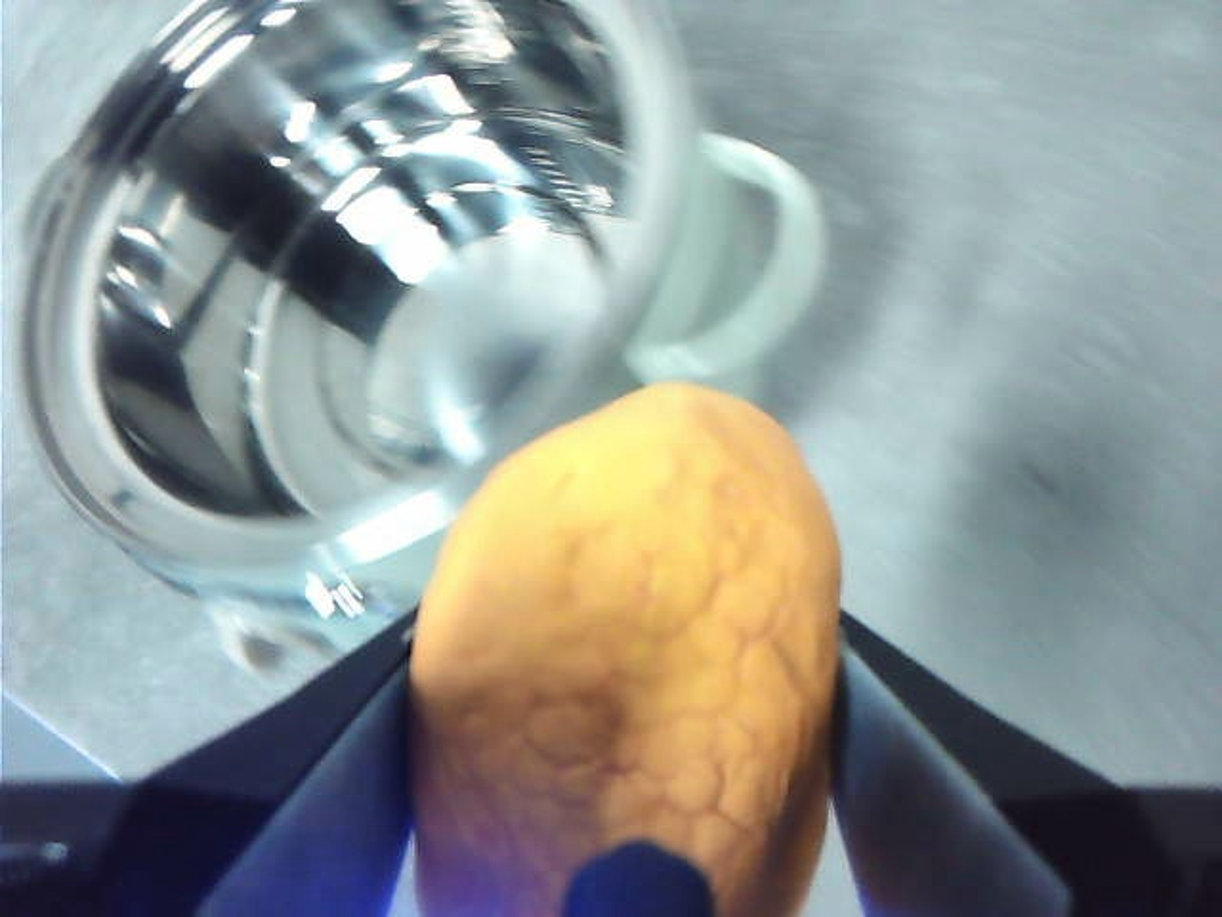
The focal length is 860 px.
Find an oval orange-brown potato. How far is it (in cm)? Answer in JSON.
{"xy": [625, 654], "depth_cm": 8.9}
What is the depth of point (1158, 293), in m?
0.310
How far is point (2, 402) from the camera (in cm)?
49.6
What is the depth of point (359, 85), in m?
0.345
